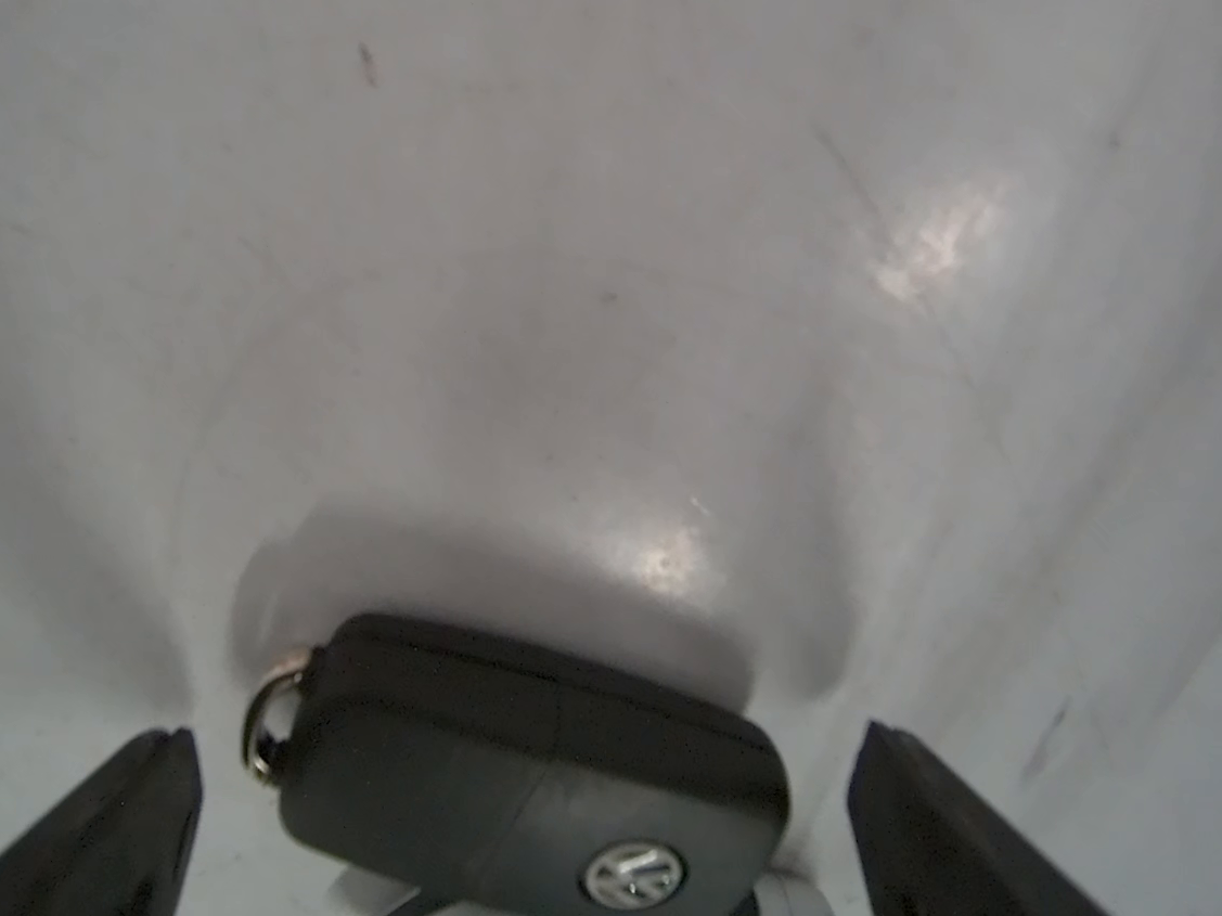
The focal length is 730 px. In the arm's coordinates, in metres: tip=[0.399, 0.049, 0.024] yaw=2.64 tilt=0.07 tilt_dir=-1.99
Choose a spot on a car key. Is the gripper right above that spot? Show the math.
Car key: pixel (478, 763)
Going straight down, the gripper lands at: (536, 769)
Error right in the picture: about -0.006 m
Error up in the picture: about 0.007 m
Picture right, in the arm's axes = (cos(yaw), sin(yaw)) = (cos(2.64), sin(2.64)) = (-0.877, 0.481)
Picture up, in the arm's axes = (-sin(yaw), cos(yaw)) = (-0.481, -0.877)
Move = error right * picture right + error up * picture up = -0.006 * (-0.877, 0.481) + 0.007 * (-0.481, -0.877) = (0.002, -0.009) m
Goal = tip + move = (0.399, 0.049) + (0.002, -0.009) = (0.401, 0.040) m
Length of the move = sqrt(0.002^2 + (-0.009)^2) = 0.009 m
Lined up (within 0.02 m)? 0.009 < 0.02, so yes
